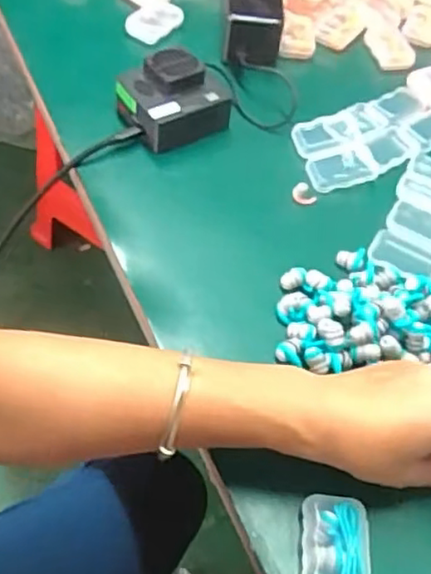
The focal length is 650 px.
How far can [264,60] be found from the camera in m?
0.62

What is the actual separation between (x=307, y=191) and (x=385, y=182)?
7.2 centimetres

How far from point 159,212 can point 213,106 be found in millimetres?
110

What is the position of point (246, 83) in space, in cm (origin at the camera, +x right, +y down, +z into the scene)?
(2.9, -18.9, 62.1)

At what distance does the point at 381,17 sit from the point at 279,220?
0.31m

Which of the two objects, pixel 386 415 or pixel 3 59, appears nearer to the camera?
pixel 386 415

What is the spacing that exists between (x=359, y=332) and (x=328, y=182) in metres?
0.17

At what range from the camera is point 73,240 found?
56.90 inches

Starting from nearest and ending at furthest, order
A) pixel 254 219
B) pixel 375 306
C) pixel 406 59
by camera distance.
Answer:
pixel 375 306 → pixel 254 219 → pixel 406 59

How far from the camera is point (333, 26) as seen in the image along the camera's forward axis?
2.231 ft

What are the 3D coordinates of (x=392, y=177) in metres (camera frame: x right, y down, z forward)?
(0.149, -0.092, 0.556)

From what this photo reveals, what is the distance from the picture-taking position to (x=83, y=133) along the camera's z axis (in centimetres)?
60.0

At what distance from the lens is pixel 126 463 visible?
0.65m

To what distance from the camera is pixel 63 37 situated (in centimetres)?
65.6

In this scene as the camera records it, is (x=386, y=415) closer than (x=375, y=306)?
Yes

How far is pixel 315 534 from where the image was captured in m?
0.36

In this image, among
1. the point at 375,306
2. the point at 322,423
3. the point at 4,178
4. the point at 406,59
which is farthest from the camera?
the point at 4,178

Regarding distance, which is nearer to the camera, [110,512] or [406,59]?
[110,512]

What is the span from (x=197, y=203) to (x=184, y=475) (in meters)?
0.28

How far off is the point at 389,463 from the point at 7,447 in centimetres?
20.2

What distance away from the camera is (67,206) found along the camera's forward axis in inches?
54.37

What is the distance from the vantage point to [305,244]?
506 mm

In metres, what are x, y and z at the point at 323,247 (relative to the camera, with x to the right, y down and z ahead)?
(0.083, -0.030, 0.503)
